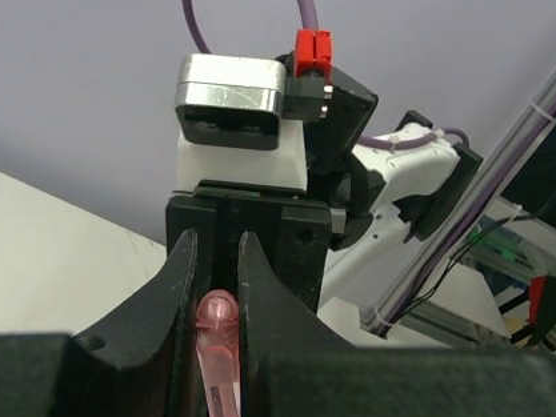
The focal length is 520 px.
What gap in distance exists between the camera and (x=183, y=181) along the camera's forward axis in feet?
0.757

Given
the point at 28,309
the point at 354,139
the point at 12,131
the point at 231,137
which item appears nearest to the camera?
the point at 231,137

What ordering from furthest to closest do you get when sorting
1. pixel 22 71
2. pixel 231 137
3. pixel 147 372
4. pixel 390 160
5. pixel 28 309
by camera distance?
1. pixel 22 71
2. pixel 28 309
3. pixel 390 160
4. pixel 231 137
5. pixel 147 372

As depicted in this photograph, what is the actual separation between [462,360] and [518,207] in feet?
2.709

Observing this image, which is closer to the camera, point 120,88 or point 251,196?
point 251,196

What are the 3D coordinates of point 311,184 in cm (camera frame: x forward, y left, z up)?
(34.9, -2.2, 1.6)

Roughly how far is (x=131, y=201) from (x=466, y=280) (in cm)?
77.0

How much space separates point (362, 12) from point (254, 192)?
0.506m

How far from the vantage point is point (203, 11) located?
0.666 m

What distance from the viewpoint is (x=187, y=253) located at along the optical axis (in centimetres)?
12.6

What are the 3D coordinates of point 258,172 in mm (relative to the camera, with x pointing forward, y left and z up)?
(229, 9, 16)

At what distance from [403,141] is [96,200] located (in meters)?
0.524

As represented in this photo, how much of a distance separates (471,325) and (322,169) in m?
0.849

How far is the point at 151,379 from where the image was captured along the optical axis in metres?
0.064

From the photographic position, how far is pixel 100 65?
0.709 meters

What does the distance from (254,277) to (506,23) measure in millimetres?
661

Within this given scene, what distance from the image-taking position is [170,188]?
794mm

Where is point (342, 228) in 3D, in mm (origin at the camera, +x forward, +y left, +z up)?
(345, -41, -13)

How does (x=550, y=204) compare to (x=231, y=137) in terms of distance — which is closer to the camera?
(x=231, y=137)

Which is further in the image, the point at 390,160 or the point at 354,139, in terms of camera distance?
the point at 390,160

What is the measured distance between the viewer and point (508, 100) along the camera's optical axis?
699 mm

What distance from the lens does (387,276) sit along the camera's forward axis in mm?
854

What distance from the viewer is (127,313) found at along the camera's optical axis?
90 mm
